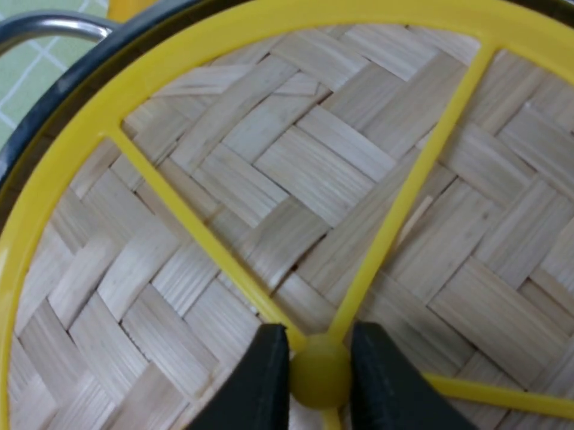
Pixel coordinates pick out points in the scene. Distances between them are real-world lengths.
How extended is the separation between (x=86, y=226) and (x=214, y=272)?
0.04 metres

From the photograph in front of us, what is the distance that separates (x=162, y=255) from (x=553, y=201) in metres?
0.09

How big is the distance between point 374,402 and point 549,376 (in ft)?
0.14

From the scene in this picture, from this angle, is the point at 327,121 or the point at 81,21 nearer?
the point at 327,121

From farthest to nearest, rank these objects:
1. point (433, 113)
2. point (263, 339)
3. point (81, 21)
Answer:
point (81, 21) > point (433, 113) > point (263, 339)

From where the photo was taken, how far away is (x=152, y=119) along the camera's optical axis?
0.15 meters

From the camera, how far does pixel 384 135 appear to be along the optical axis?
12.9 centimetres

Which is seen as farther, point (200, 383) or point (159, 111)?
point (159, 111)

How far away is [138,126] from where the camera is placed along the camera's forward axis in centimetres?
14.9

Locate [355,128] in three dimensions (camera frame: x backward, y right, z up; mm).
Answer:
(-131, 17, 21)

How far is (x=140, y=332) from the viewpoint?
0.429 ft

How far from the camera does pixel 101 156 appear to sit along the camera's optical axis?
0.15 meters

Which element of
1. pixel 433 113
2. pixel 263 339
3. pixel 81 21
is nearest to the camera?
pixel 263 339

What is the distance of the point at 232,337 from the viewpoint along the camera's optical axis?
12.2 centimetres

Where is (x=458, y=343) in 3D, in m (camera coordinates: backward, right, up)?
(-0.113, 0.036, -0.027)

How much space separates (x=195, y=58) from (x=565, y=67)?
0.09m

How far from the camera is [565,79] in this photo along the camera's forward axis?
12.7 cm

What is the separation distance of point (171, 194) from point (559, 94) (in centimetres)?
9.5

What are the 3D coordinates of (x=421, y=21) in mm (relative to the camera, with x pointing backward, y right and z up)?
(-139, 34, 50)

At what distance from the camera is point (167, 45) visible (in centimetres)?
15.5

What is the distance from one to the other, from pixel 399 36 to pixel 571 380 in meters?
0.09

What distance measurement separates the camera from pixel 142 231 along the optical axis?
135mm
